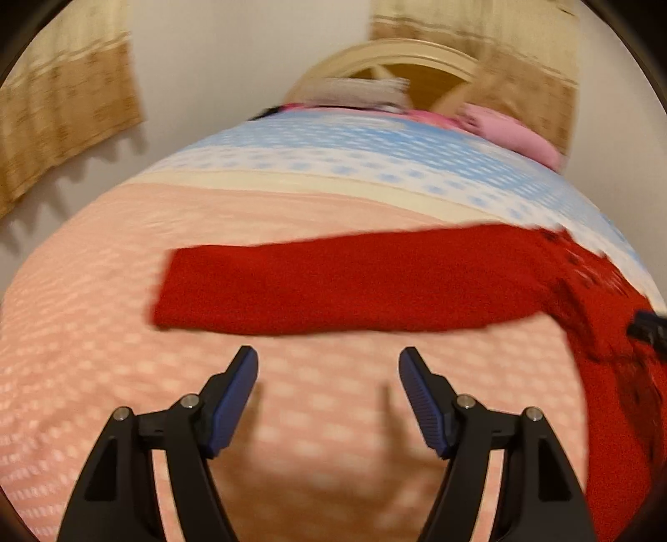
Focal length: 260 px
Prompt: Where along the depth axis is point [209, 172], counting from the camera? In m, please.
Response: 0.402 metres.

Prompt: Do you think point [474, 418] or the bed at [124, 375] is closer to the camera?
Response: Point [474, 418].

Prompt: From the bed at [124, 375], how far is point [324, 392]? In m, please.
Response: 0.145 metres.

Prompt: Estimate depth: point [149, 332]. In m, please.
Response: 0.162 metres.

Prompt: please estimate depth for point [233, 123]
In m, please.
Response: 1.728 metres.

